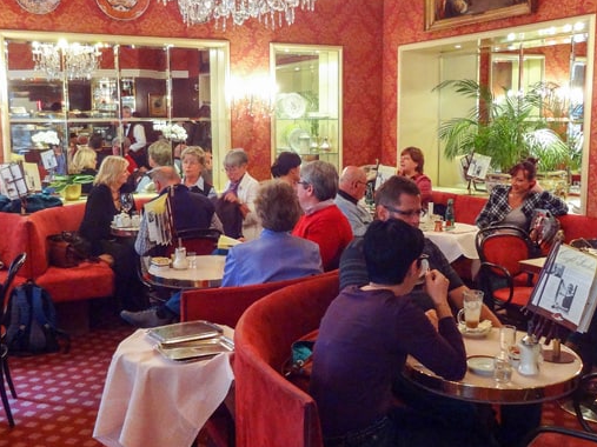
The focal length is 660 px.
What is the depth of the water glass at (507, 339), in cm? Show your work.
Endpoints: (507, 325), (507, 357)
True span: about 12.7 cm
Apparent span = 357 - 325 = 32 px
Depth = focal length * true span / apparent span = 660 * 12.7 / 32 = 261.9 cm
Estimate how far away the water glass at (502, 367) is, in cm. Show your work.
Endpoints: (505, 351), (502, 383)
True span: about 11.4 cm
Apparent span = sqrt((505 - 502)^2 + (383 - 351)^2) = 32 px
Depth = focal length * true span / apparent span = 660 * 11.4 / 32 = 235.1 cm
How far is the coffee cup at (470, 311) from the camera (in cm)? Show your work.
Endpoints: (474, 290), (469, 328)
True span: about 16.5 cm
Apparent span = sqrt((474 - 469)^2 + (328 - 290)^2) = 38 px
Depth = focal length * true span / apparent span = 660 * 16.5 / 38 = 286.6 cm
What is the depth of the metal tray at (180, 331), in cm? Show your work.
Endpoints: (148, 337), (221, 327)
True span: about 32.2 cm
Apparent span = sqrt((221 - 148)^2 + (337 - 327)^2) = 74 px
Depth = focal length * true span / apparent span = 660 * 32.2 / 74 = 287.2 cm
